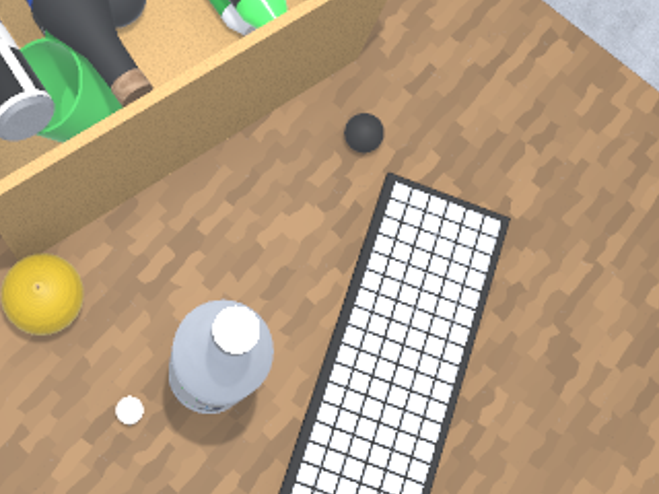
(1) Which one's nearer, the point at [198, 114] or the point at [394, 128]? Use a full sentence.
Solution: Comparing how far the point at [198, 114] and the point at [394, 128] are from the camera, the nearer is the point at [198, 114].
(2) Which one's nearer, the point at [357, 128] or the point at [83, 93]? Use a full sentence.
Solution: Comparing how far the point at [357, 128] and the point at [83, 93] are from the camera, the nearer is the point at [83, 93].
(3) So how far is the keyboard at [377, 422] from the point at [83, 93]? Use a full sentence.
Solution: Going straight from the keyboard at [377, 422] to the point at [83, 93] covers 40.2 cm.
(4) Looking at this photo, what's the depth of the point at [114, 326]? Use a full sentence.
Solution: The point at [114, 326] is at a depth of 89.2 cm.
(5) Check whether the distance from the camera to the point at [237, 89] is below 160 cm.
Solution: Yes
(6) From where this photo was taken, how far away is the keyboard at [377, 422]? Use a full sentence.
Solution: Relative to the camera, the keyboard at [377, 422] sits at a depth of 90.3 cm.
